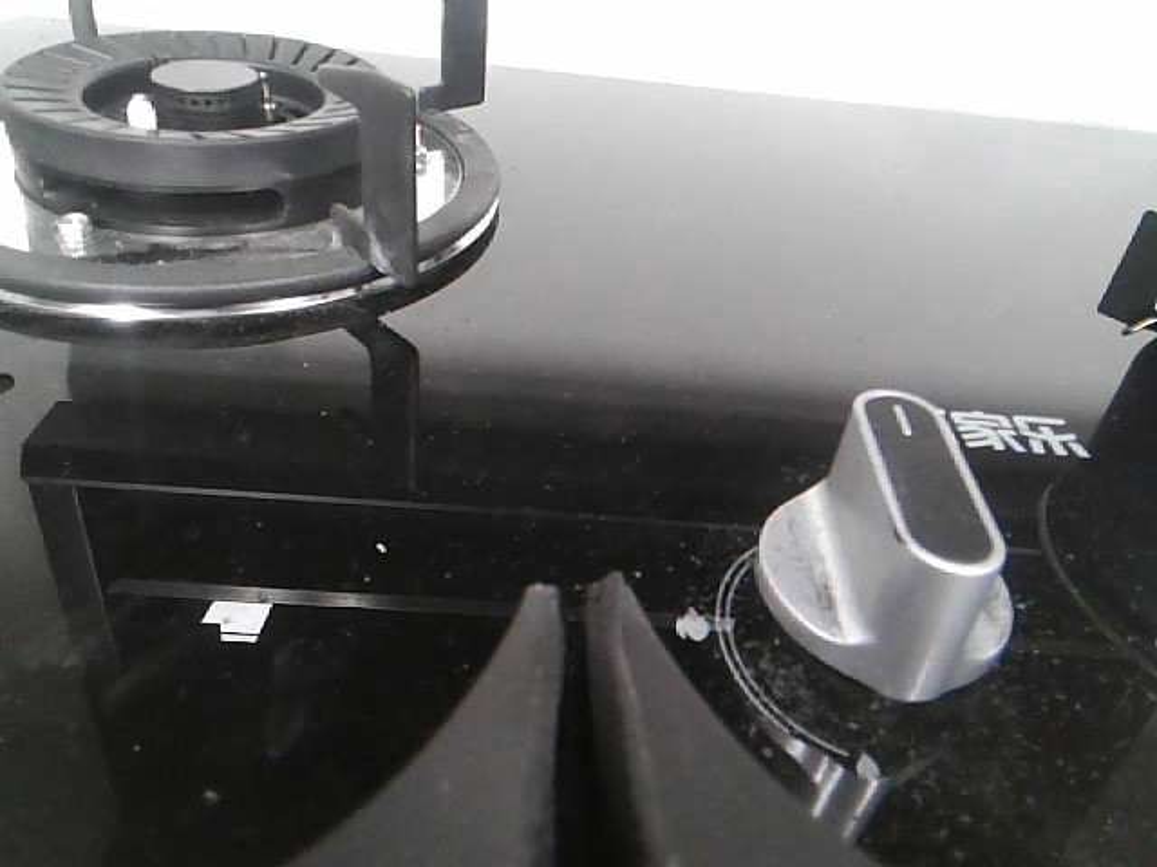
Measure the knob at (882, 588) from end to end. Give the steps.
Actual span ≈ 3.8 cm
Opposite edges: (828, 663), (968, 471)
Span in the image = √((968 − 828)² + (663 − 471)²) = 238 px
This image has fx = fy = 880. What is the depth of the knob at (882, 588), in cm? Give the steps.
Depth = focal length × actual span ÷ span in the image = 880 × 3.8 ÷ 238 = 14.1 cm
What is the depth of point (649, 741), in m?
0.068
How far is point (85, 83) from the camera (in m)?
0.273
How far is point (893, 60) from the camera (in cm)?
56.2
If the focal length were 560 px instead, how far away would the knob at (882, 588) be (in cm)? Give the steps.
Depth = focal length × actual span ÷ span in the image = 560 × 3.8 ÷ 238 = 8.9 cm
